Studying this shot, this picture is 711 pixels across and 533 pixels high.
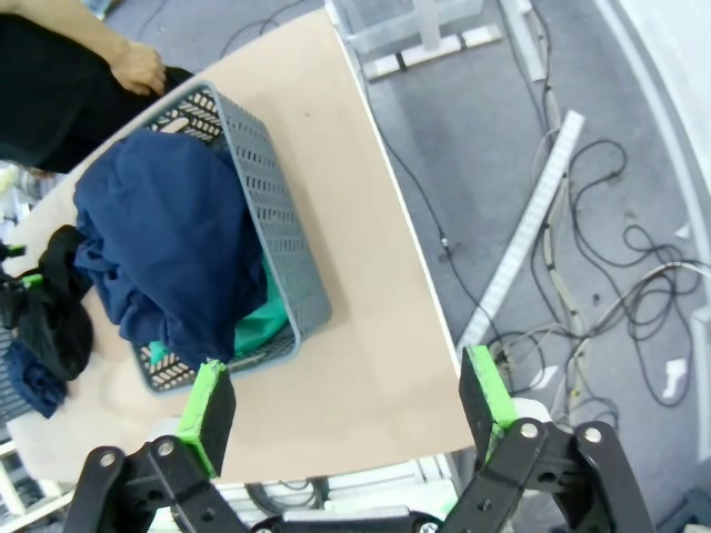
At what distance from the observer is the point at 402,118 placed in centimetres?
131.1

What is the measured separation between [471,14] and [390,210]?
1188 millimetres

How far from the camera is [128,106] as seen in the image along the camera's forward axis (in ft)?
2.342

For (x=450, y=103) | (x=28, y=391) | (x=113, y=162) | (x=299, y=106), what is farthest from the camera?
(x=450, y=103)

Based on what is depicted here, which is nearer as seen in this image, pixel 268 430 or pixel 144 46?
pixel 268 430

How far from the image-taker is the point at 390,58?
1.271 m

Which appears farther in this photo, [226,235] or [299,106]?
[299,106]

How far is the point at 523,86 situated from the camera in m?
1.194

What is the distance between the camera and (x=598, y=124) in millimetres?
1138

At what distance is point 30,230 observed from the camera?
25.45 inches

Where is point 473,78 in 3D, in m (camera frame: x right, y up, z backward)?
(0.404, 0.673, -1.233)

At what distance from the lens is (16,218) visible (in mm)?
1779

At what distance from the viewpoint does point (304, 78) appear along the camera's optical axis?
46.9 cm

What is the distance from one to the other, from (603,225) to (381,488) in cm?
108.4

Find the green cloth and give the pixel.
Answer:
(268, 317)

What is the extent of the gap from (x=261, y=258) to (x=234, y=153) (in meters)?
0.105

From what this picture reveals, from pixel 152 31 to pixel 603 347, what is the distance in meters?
2.384

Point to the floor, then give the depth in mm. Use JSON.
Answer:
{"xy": [556, 255], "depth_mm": 1228}

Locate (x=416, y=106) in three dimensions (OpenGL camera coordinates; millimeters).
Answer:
(207, 579, -1295)
